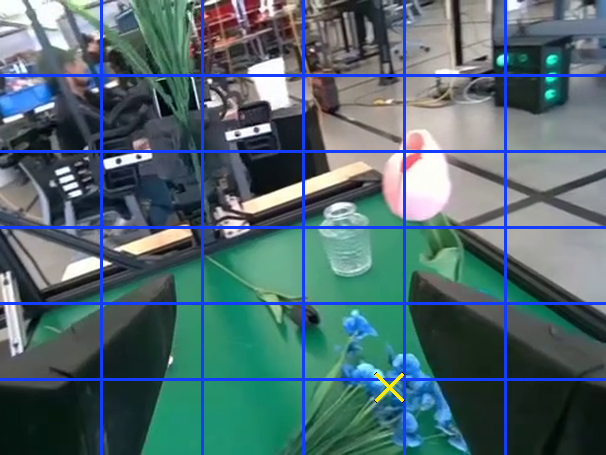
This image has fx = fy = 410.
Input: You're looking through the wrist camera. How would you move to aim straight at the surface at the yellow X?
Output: right by 12.6 cm, down by 23.5 cm
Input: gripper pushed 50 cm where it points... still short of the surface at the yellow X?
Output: nope
